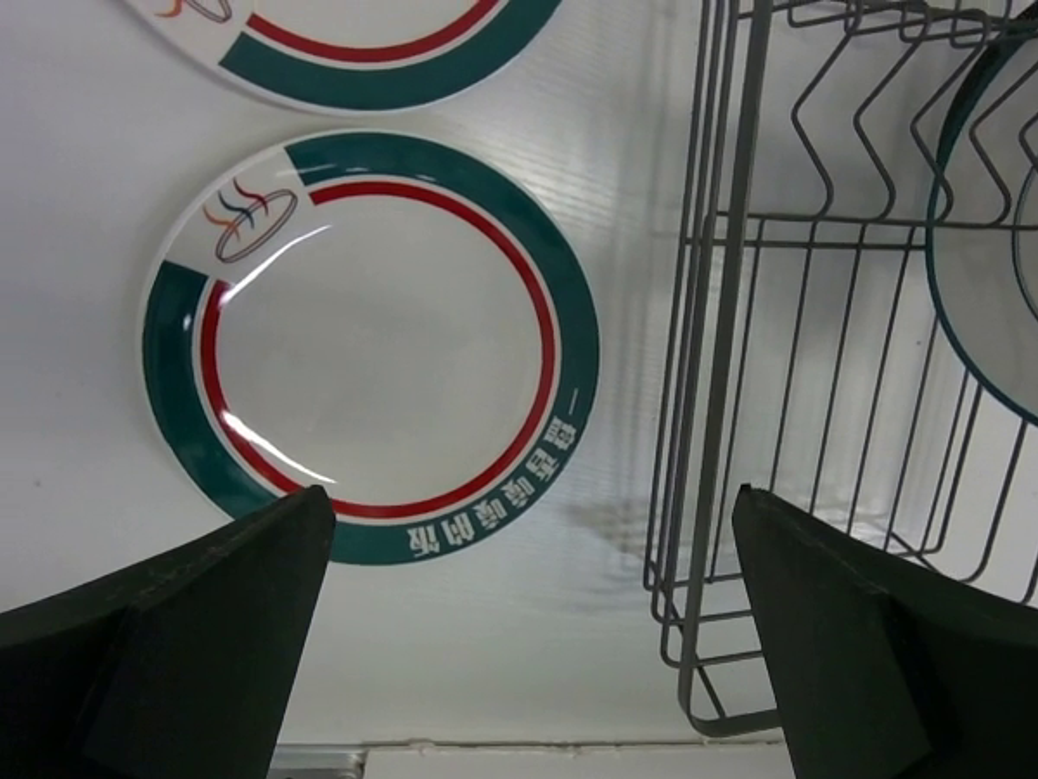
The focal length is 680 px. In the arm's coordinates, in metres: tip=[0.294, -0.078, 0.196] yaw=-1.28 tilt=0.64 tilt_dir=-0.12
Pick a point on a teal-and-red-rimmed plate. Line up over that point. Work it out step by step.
Teal-and-red-rimmed plate: at (371, 329)
Where the gripper would land: (430, 348)
Gap right in the picture ≈ -0.027 m
Gap up in the picture ≈ 0.011 m
Picture right, in the arm's axes = (cos(yaw), sin(yaw)) = (cos(-1.28), sin(-1.28)) = (0.287, -0.958)
Picture up, in the arm's axes = (-sin(yaw), cos(yaw)) = (0.958, 0.287)
Move = gap right × picture right + gap up × picture up = -0.027 × (0.287, -0.958) + 0.011 × (0.958, 0.287) = (0.003, 0.029) m
Goal = tip + move = (0.294, -0.078) + (0.003, 0.029) = (0.297, -0.049) m
Distance to move = √(0.003² + 0.029²) = 0.029 m
Lined up before moving (within 0.02 m)? 0.029 ≥ 0.02, so no
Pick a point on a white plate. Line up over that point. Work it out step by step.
White plate: at (1021, 298)
Where the gripper would land: (430, 348)
Gap right in the picture ≈ 0.252 m
Gap up in the picture ≈ 0.025 m
Picture right, in the arm's axes = (cos(yaw), sin(yaw)) = (cos(-1.28), sin(-1.28)) = (0.287, -0.958)
Picture up, in the arm's axes = (-sin(yaw), cos(yaw)) = (0.958, 0.287)
Move = gap right × picture right + gap up × picture up = 0.252 × (0.287, -0.958) + 0.025 × (0.958, 0.287) = (0.096, -0.234) m
Goal = tip + move = (0.294, -0.078) + (0.096, -0.234) = (0.390, -0.312) m
Distance to move = √(0.096² + (-0.234)²) = 0.253 m
Lined up before moving (within 0.02 m)? 0.253 ≥ 0.02, so no
